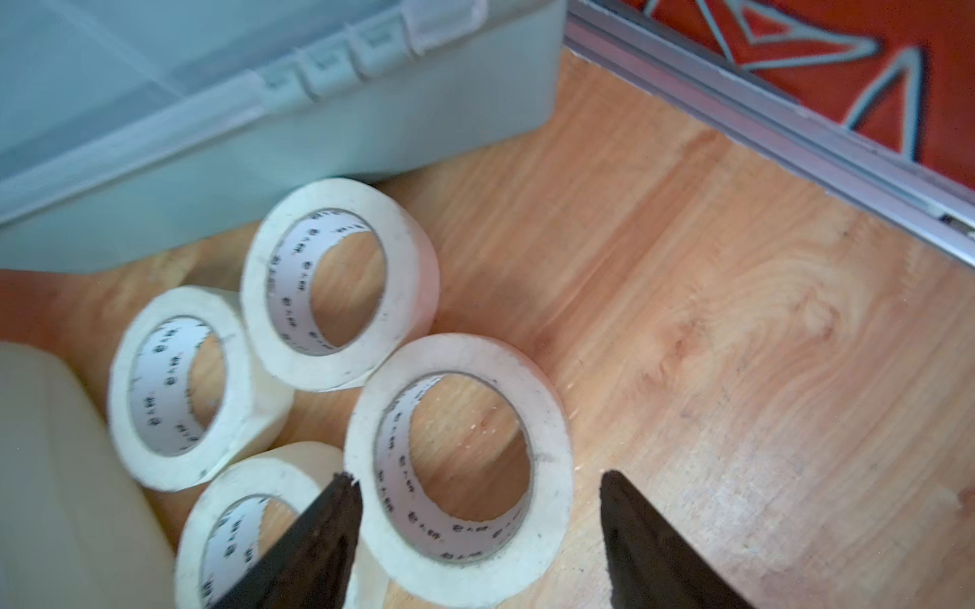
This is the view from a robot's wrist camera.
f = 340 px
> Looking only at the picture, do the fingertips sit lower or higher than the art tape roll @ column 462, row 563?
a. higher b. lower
a. higher
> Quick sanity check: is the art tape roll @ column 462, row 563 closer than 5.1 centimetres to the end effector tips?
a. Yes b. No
b. No
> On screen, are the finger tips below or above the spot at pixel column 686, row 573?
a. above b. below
a. above
